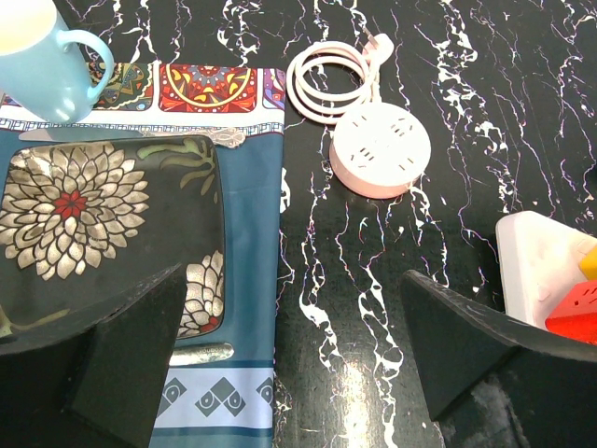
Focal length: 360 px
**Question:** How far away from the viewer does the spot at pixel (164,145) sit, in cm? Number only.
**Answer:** 35.6

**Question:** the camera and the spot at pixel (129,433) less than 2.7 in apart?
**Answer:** no

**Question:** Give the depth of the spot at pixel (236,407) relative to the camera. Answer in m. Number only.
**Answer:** 0.294

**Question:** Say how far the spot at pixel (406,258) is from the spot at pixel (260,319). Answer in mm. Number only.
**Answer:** 152

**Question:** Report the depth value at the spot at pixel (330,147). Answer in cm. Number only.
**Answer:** 37.5

